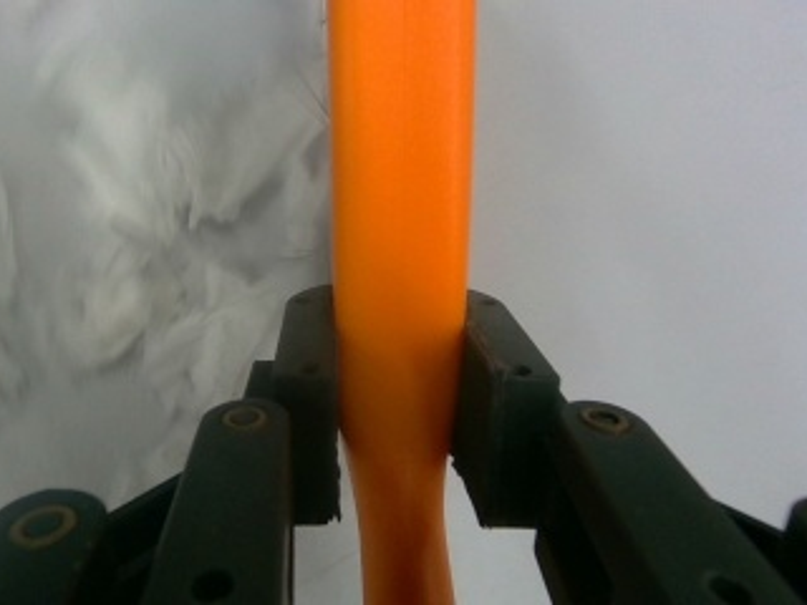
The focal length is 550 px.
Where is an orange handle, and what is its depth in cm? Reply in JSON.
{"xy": [399, 56], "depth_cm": 7.8}
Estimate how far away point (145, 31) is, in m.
0.17
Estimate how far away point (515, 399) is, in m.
0.07
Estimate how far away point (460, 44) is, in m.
0.08
